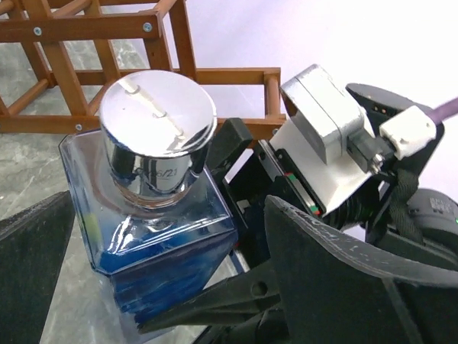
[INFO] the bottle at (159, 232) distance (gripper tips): 0.9 in
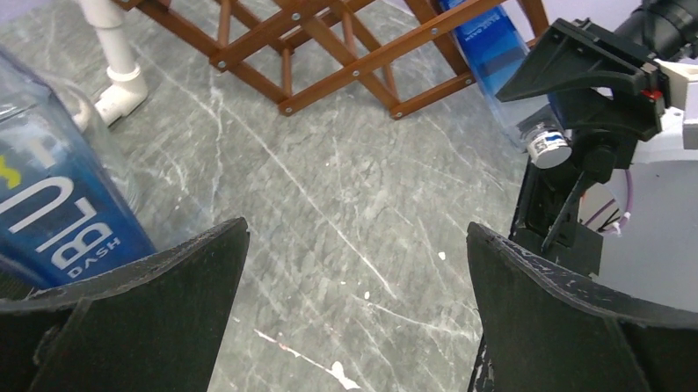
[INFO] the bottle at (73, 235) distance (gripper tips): 6.2 in
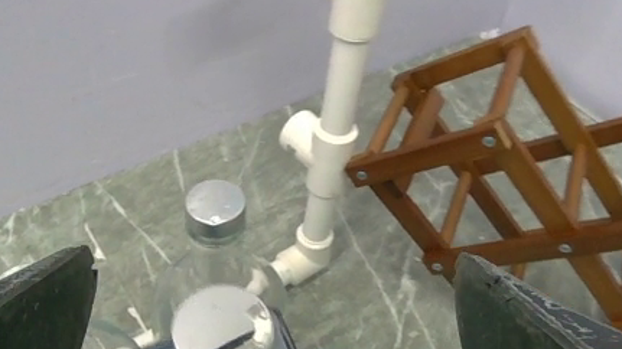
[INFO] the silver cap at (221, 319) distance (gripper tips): 2.7 in
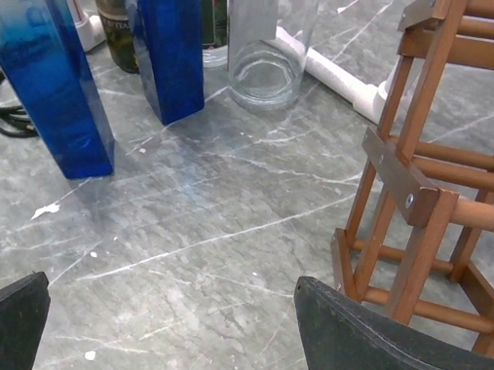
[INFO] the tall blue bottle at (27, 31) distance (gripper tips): 10.7 in
